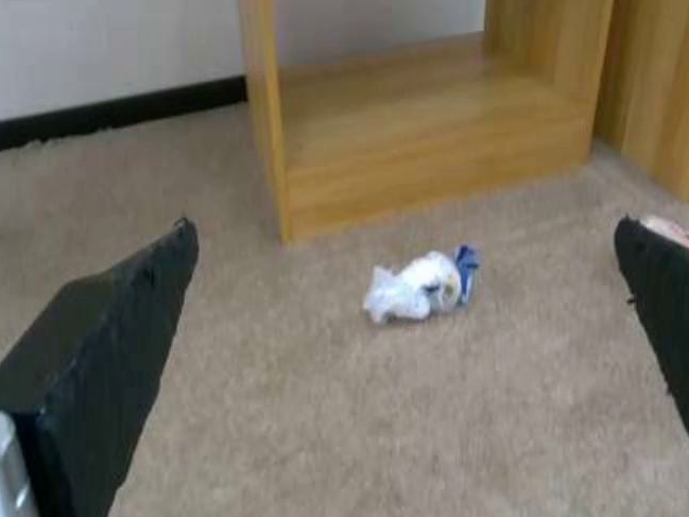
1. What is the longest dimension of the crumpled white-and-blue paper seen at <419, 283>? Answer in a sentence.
Tip to tip, the crumpled white-and-blue paper seen at <419, 283> measures about 166 mm.
